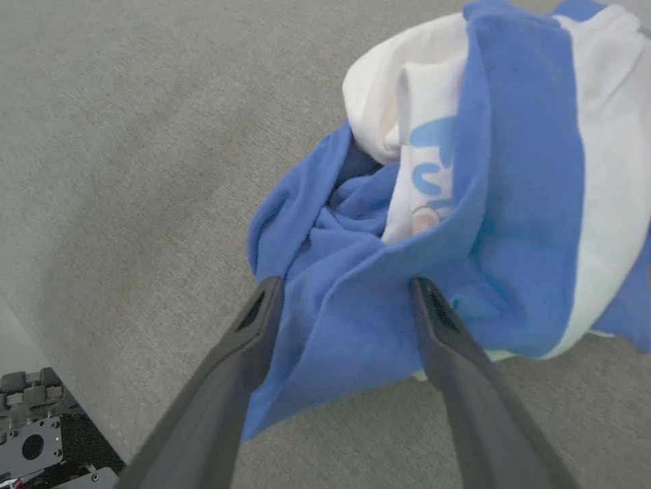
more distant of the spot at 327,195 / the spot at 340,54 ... The spot at 340,54.
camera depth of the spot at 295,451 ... 5 inches.
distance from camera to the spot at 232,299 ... 6 inches.
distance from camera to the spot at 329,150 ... 6 inches.
